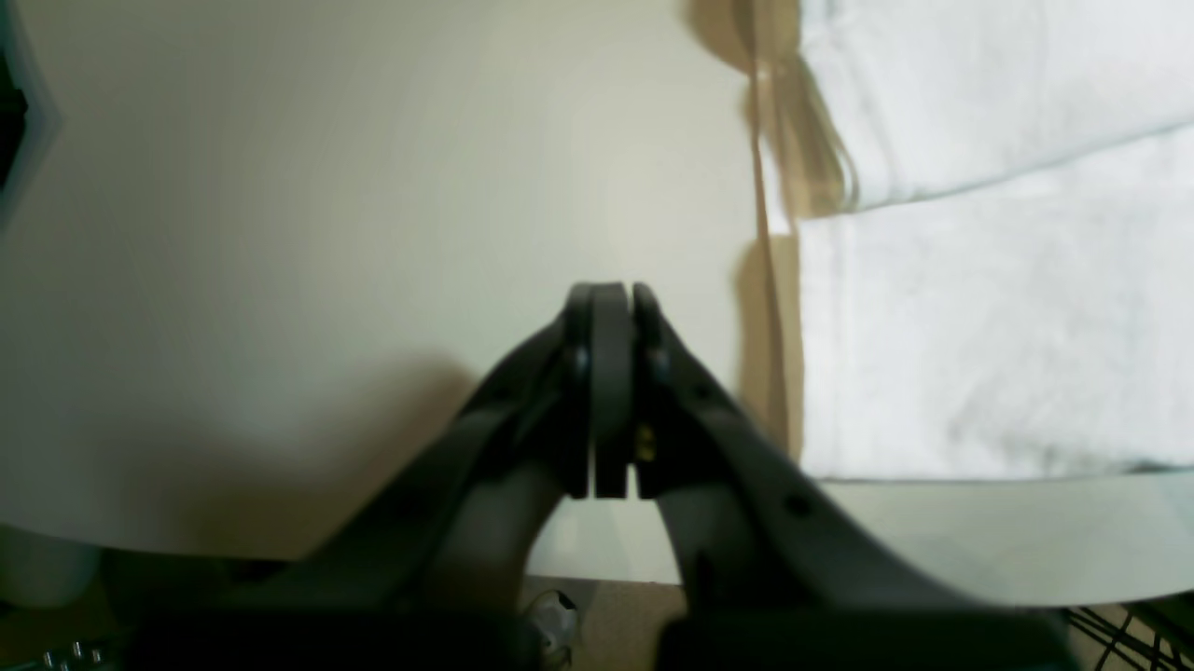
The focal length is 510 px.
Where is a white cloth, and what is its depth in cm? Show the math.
Pixel: (996, 301)
Endpoints: (996, 185), (999, 478)
Size in pixels = √((999 - 996)² + (478 - 185)²) = 293 px
Real size ≈ 9.2 cm
Distance = focal length × real size / size in pixels = 510 × 9.2 / 293 = 16.0 cm
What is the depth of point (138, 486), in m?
0.254
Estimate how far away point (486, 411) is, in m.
0.083
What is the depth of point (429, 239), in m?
0.218
